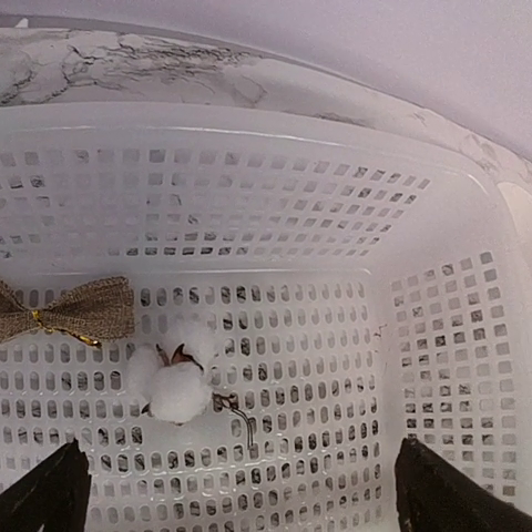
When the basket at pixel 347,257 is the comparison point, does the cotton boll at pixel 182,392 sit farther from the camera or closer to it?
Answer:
closer
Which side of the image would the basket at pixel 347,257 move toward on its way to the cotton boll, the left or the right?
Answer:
left
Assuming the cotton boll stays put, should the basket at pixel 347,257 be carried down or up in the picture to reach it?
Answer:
down
